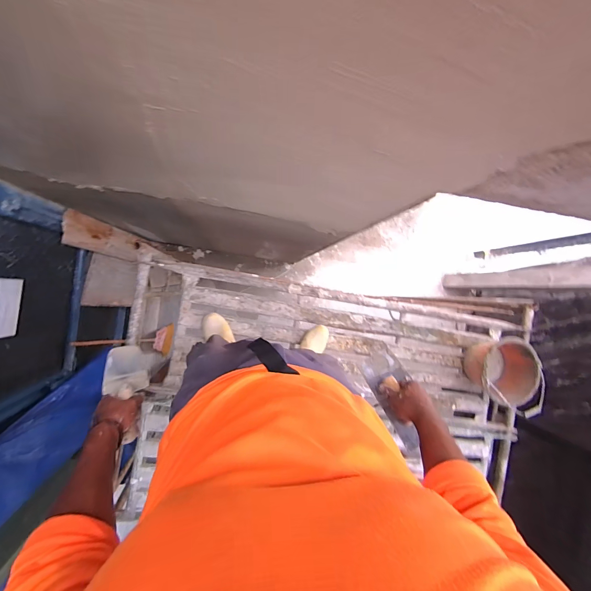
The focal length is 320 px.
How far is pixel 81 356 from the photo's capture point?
7.154ft

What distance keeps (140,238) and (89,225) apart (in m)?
0.529

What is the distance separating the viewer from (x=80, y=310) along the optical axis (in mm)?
2240

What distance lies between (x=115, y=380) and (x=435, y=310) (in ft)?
4.226

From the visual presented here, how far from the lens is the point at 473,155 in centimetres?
62.6

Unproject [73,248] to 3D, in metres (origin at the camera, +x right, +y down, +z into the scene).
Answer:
(-1.393, -0.294, 2.003)

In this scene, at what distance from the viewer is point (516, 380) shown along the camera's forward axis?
1.394 meters

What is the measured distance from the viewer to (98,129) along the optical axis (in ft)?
3.772

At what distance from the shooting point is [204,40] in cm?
43.8

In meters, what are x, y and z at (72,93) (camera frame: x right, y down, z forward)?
(-0.728, -0.658, 1.040)

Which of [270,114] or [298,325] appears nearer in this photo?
[270,114]

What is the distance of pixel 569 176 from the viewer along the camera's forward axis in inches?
25.13

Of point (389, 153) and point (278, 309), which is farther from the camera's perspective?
point (278, 309)

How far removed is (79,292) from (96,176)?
1.197 meters

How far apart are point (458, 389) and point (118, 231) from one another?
2.386 meters

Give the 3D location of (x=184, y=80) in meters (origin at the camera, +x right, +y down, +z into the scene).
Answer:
(-0.175, -0.340, 0.505)

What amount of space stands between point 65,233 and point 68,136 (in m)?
0.935

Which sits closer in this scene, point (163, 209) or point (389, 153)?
point (389, 153)

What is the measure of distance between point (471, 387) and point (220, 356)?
1317mm

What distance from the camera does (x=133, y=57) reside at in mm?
455

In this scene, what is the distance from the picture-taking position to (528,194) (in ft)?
2.476

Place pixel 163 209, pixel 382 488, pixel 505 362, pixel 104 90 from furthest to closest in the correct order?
pixel 163 209, pixel 505 362, pixel 104 90, pixel 382 488

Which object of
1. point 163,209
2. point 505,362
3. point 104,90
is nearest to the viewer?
point 104,90
